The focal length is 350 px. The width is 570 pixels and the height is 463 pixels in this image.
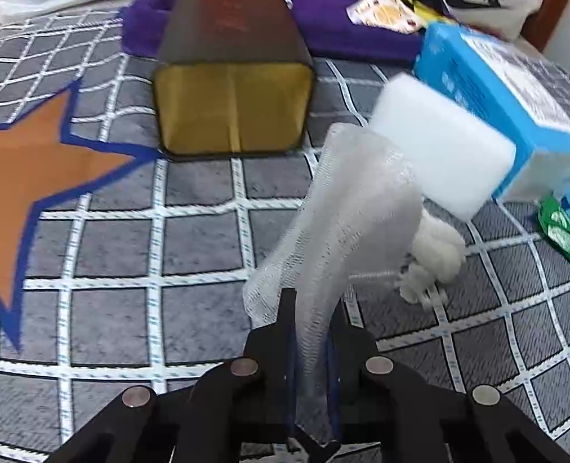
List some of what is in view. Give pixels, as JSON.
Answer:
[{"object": "thin mesh bag", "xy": [348, 208]}]

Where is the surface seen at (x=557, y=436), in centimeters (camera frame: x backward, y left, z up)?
(-11.4, -13.9, -11.2)

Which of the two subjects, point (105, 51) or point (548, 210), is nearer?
point (548, 210)

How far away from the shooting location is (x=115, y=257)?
14.6 cm

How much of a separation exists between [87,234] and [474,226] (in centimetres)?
21.2

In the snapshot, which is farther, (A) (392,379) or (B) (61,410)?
(B) (61,410)

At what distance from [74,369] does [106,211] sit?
8.0cm

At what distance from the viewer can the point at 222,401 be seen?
6.5 centimetres

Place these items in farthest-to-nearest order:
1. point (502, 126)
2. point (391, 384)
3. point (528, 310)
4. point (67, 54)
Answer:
point (67, 54) > point (502, 126) > point (528, 310) > point (391, 384)

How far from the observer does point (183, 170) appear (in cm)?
18.0

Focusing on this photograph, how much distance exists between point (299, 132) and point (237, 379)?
144 mm

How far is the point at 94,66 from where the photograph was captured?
0.750 ft

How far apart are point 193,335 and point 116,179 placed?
9.7cm

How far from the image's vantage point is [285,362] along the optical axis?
0.262 ft

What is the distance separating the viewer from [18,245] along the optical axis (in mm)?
139

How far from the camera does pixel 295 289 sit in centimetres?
10.9

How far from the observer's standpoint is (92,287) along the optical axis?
135 mm

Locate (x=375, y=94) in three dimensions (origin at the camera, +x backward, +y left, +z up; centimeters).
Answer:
(-24.7, -7.0, 10.5)
